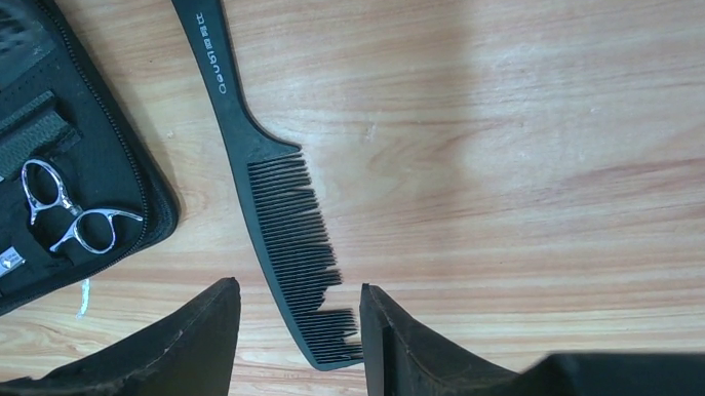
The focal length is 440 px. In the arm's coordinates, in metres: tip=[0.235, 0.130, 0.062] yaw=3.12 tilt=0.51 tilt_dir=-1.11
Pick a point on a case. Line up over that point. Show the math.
Case: pixel (31, 110)
Spot straight below the gripper: (332, 230)
Gap right in the picture ≈ -0.137 m
Gap up in the picture ≈ 0.049 m
Picture right, in the arm's axes = (cos(yaw), sin(yaw)) = (cos(3.12), sin(3.12)) = (-1.000, 0.022)
Picture up, in the arm's axes = (-sin(yaw), cos(yaw)) = (-0.022, -1.000)
Move = gap right × picture right + gap up × picture up = -0.137 × (-1.000, 0.022) + 0.049 × (-0.022, -1.000) = (0.136, -0.052) m
Goal = tip + move = (0.235, 0.130) + (0.136, -0.052) = (0.371, 0.078) m
Distance to move = √(0.136² + (-0.052)²) = 0.146 m
Lined up already (within 0.02 m)? 0.146 ≥ 0.02, so no
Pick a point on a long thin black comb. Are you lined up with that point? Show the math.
Long thin black comb: pixel (267, 162)
Spot straight below the gripper: (332, 230)
Gap right in the picture ≈ -0.028 m
Gap up in the picture ≈ 0.029 m
Picture right, in the arm's axes = (cos(yaw), sin(yaw)) = (cos(3.12), sin(3.12)) = (-1.000, 0.022)
Picture up, in the arm's axes = (-sin(yaw), cos(yaw)) = (-0.022, -1.000)
Move = gap right × picture right + gap up × picture up = -0.028 × (-1.000, 0.022) + 0.029 × (-0.022, -1.000) = (0.027, -0.030) m
Goal = tip + move = (0.235, 0.130) + (0.027, -0.030) = (0.262, 0.100) m
Distance to move = √(0.027² + (-0.030)²) = 0.040 m
Lined up (within 0.02 m)? 0.040 ≥ 0.02, so no
